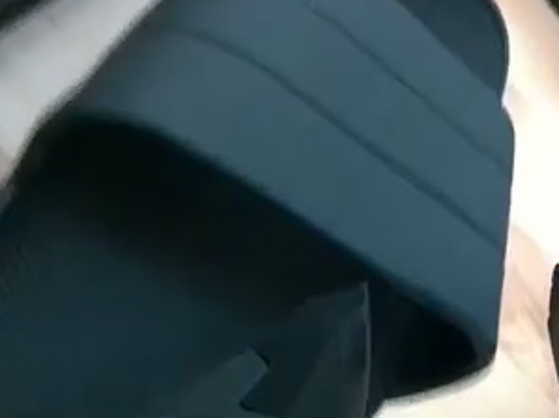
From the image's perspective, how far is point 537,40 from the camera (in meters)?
0.23

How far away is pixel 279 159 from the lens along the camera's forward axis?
104 mm

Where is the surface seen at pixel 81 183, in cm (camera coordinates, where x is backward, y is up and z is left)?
(-12.0, 0.5, 3.5)

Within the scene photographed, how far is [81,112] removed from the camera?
10.2 centimetres

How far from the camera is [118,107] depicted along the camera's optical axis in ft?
0.33

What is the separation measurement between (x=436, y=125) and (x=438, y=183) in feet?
0.04

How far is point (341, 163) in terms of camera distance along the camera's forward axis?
0.11m

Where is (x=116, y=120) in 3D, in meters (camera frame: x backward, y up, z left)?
(-0.100, 0.014, 0.025)

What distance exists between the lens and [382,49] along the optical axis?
123 mm

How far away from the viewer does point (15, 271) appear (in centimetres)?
11.7

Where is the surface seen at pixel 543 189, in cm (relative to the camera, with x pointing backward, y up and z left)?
(-21.1, 0.7, -9.7)

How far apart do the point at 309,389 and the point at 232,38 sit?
68mm

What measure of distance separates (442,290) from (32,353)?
0.239 ft

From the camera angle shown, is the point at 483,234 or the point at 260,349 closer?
the point at 260,349

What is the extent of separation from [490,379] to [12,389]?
0.13 m

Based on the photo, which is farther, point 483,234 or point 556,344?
point 483,234

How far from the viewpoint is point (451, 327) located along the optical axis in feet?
0.36

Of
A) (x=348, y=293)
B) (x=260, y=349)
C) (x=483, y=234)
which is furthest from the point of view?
(x=483, y=234)

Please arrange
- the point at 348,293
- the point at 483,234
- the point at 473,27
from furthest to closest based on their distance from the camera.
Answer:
the point at 473,27 → the point at 483,234 → the point at 348,293

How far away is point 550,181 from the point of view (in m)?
0.21

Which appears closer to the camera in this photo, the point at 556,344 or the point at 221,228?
the point at 556,344

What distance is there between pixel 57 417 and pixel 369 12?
3.83 inches

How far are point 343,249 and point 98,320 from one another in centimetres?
4.8
